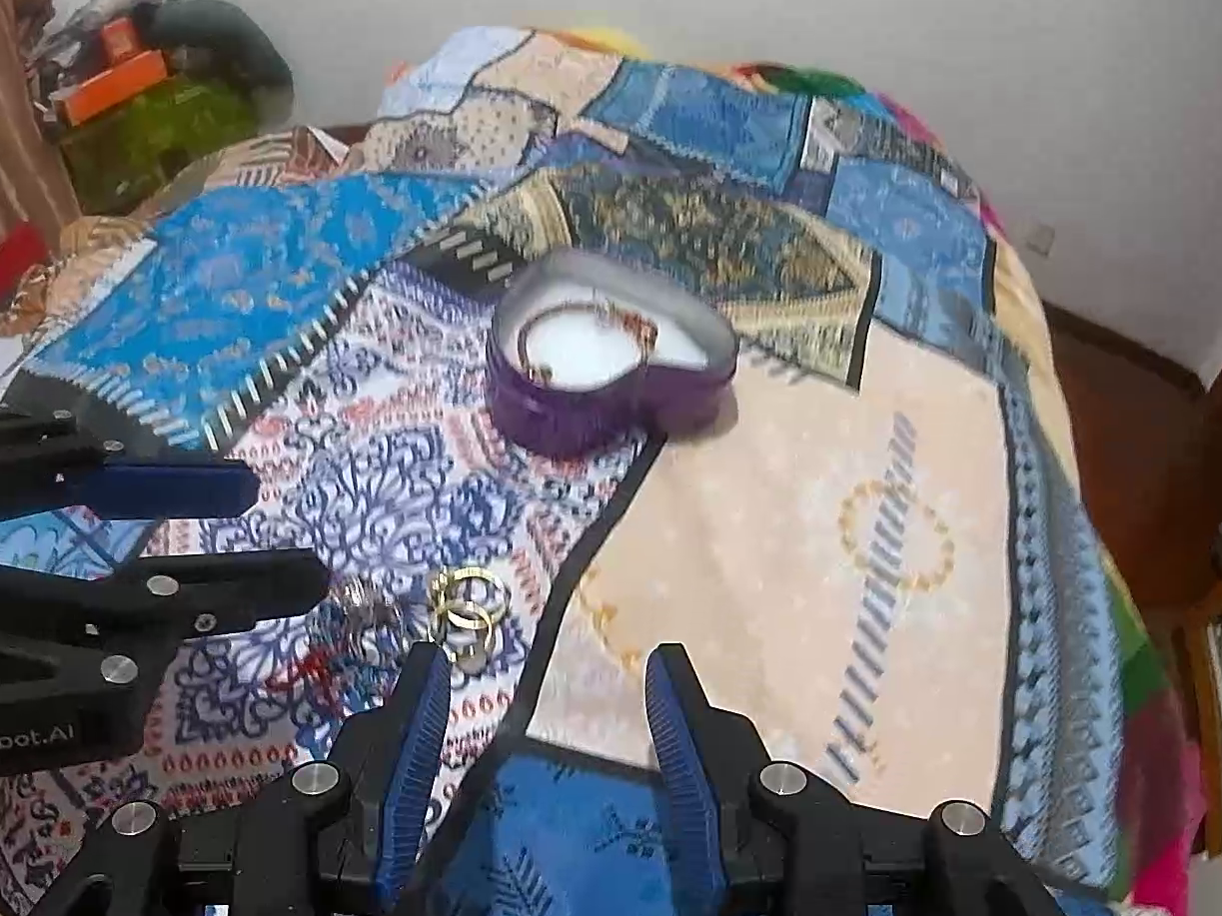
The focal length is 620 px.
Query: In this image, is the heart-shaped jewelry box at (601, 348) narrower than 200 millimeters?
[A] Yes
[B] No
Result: A
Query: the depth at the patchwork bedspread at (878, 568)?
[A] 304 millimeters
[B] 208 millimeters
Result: B
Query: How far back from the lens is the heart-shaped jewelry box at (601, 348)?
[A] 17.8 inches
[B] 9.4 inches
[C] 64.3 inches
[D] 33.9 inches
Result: B
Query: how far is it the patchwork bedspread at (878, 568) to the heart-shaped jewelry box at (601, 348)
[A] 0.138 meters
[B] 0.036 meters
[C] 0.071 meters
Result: A
